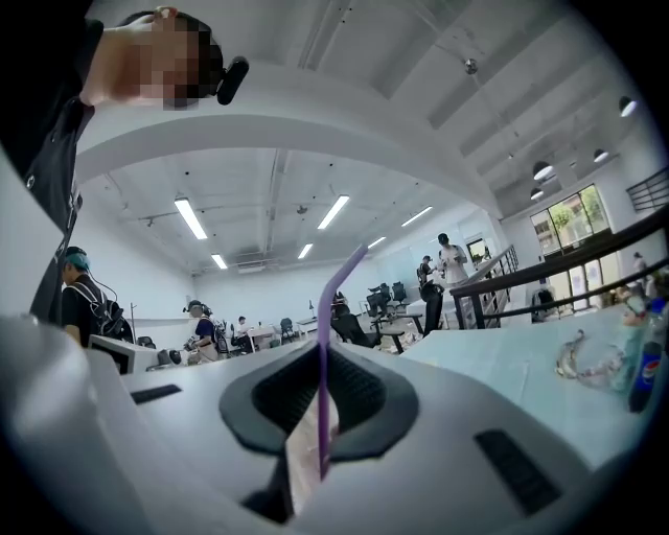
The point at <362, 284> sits 239 in from the camera.
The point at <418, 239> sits 208 in from the camera.
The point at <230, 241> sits 163 in from the camera.
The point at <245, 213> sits 128 in from the camera.
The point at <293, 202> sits 141 in from the camera.
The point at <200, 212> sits 104 in from the camera.
